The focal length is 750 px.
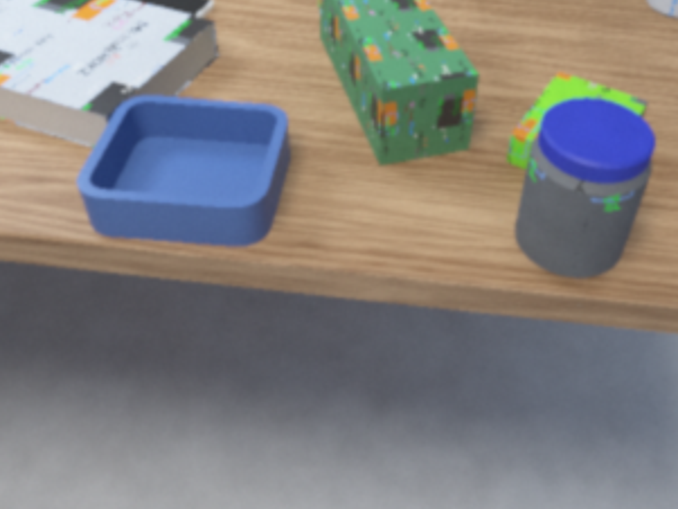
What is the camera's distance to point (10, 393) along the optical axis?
147.5 cm

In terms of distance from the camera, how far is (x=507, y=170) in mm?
551

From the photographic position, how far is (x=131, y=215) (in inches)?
19.41

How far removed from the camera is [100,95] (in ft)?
1.835

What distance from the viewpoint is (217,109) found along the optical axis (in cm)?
55.0

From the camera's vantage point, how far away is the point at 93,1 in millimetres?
654

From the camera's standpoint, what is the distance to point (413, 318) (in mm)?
1566
